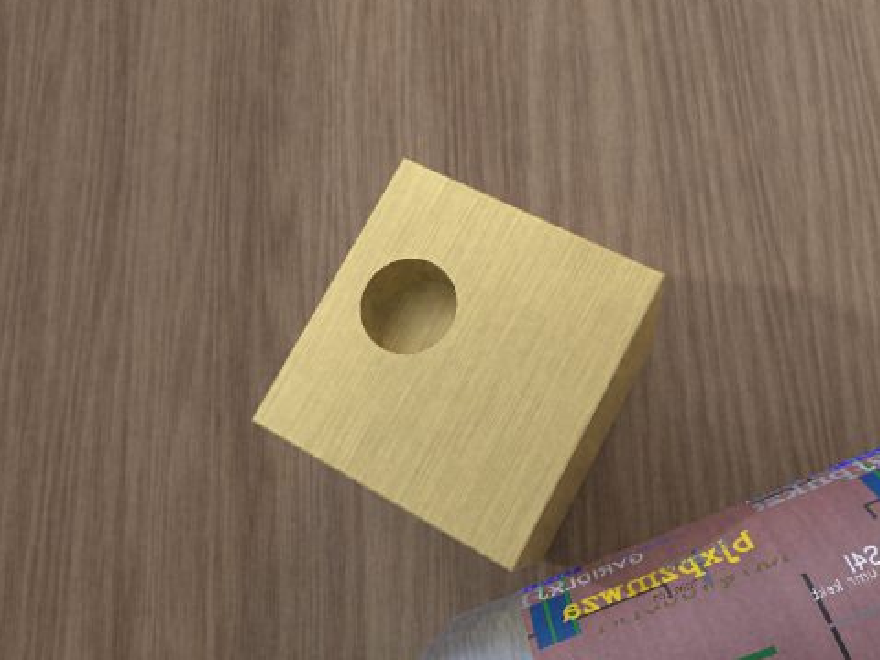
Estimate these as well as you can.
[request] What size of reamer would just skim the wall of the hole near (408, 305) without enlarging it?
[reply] 0.024 m
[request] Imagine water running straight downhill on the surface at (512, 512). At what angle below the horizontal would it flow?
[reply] 0 degrees
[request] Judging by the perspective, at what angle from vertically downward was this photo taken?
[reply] 19 degrees
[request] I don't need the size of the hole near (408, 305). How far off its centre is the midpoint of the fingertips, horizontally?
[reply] 0.098 m
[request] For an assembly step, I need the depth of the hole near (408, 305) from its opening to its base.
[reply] 0.018 m
